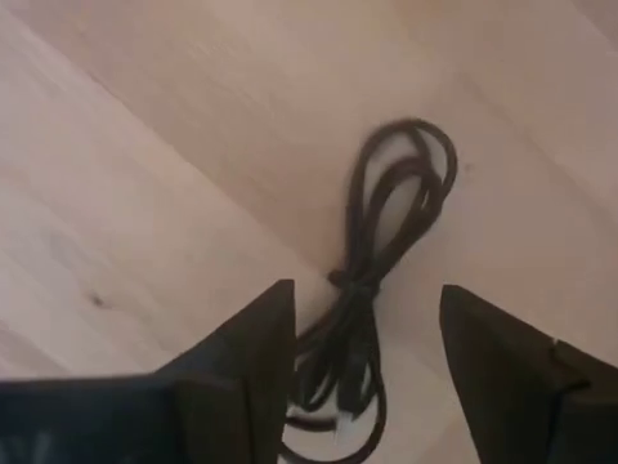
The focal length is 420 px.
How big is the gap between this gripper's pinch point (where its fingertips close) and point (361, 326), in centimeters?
6.1

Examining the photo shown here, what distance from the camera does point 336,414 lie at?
0.174 m

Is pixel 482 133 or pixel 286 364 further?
pixel 482 133

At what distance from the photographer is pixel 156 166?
163mm

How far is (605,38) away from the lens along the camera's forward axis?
15.5 cm

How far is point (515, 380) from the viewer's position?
6.9cm

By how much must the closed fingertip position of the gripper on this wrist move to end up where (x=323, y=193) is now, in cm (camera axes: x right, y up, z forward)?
(-1.2, 3.3, 5.5)

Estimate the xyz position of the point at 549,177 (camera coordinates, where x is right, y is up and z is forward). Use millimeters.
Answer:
(96, 22, 161)

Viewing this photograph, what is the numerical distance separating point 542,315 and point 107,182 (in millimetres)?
182

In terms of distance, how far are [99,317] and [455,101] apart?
0.534ft

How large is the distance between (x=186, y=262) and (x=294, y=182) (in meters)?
0.053

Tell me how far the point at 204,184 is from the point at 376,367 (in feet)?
0.328

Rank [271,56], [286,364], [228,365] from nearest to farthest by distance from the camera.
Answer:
[228,365] → [286,364] → [271,56]

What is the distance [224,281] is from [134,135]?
0.065 meters

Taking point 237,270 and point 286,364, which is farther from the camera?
point 237,270

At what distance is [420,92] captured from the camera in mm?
158

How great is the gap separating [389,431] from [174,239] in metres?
0.118

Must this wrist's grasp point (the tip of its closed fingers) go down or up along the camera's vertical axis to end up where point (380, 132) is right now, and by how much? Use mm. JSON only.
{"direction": "up", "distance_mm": 57}

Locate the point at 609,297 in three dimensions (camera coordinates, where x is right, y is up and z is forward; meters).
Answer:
(0.126, -0.027, 0.166)

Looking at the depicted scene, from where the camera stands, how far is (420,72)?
157mm

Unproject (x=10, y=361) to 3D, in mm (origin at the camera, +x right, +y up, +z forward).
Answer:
(-118, -51, 174)

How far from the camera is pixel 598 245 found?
0.538ft

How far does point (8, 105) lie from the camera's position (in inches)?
6.36

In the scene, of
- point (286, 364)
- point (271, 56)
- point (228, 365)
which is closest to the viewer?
point (228, 365)

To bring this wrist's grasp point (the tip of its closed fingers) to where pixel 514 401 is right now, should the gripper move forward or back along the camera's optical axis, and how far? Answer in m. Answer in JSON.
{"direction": "back", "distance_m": 0.039}

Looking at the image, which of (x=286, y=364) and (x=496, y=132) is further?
(x=496, y=132)

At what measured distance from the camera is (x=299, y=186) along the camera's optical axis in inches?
6.42
